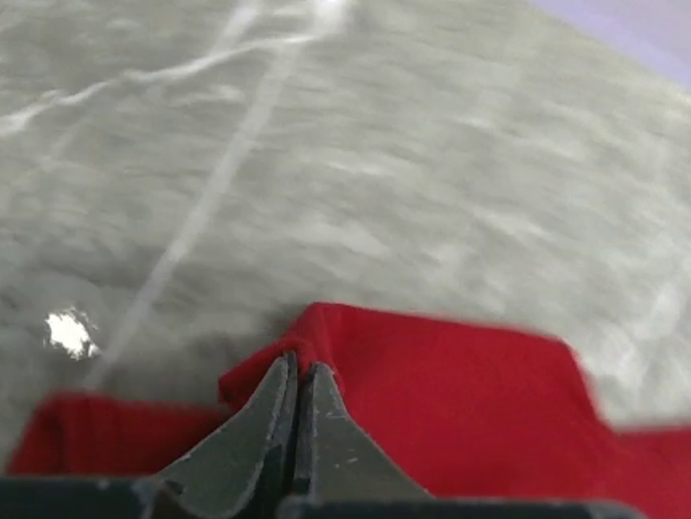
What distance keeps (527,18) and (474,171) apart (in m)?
0.079

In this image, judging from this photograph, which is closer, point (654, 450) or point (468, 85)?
point (468, 85)

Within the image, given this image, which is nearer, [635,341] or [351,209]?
[351,209]

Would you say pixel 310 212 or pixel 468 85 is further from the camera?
pixel 468 85

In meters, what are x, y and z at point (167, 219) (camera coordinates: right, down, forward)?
(-0.057, -0.013, 0.201)

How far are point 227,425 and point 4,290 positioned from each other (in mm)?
111

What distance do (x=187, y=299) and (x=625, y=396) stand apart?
0.218 metres

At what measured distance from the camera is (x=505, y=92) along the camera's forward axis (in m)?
0.278

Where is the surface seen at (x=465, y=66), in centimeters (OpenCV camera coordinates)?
(5.0, -8.0, 26.8)

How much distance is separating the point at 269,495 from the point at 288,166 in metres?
0.162

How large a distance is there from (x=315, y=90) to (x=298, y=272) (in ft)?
0.218

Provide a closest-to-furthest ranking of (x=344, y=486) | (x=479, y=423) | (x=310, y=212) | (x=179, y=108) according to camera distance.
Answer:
(x=344, y=486) → (x=179, y=108) → (x=310, y=212) → (x=479, y=423)

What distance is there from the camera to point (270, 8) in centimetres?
22.6

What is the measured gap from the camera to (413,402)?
23.6cm

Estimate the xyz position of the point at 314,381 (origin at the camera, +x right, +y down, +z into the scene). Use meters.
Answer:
(-0.006, 0.025, 0.125)

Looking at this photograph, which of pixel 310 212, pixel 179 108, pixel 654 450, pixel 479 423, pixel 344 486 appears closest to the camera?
pixel 344 486

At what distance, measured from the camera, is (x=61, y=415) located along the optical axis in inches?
6.92

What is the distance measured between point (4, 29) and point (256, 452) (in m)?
0.159

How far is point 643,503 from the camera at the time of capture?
0.953ft

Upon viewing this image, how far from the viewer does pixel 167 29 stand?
207 millimetres

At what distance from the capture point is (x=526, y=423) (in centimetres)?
26.1

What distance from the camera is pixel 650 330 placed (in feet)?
1.031

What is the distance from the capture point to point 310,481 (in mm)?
78
